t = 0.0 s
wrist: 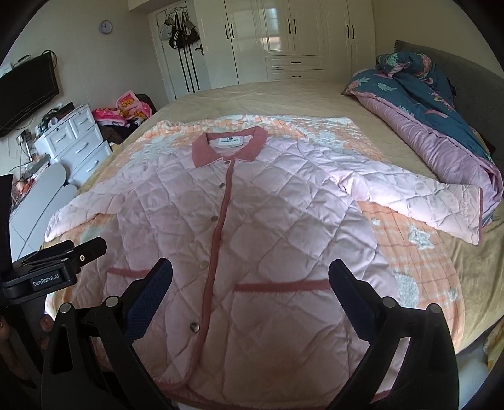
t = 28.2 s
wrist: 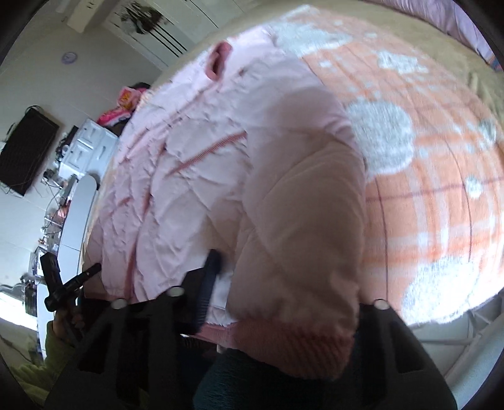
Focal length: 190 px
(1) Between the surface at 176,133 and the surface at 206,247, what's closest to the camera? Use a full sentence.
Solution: Measured from the camera, the closer of the surface at 176,133 and the surface at 206,247 is the surface at 206,247.
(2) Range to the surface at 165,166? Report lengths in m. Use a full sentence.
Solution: In camera coordinates, the surface at 165,166 has a depth of 0.281 meters.
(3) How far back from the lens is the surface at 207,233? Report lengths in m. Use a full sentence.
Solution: From where the picture was taken, the surface at 207,233 is about 0.162 meters away.
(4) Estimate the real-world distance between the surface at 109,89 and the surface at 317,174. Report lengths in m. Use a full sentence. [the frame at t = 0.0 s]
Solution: The surface at 109,89 and the surface at 317,174 sit about 2.571 meters from each other.
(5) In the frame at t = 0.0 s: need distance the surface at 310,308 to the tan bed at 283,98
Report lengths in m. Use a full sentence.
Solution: The surface at 310,308 and the tan bed at 283,98 sit about 1.119 meters from each other.
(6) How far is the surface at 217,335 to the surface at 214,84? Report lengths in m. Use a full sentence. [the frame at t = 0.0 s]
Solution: The 3D distance between the surface at 217,335 and the surface at 214,84 comes to 2.838 meters.
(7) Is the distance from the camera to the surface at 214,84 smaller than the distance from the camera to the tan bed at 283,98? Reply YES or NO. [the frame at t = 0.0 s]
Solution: NO
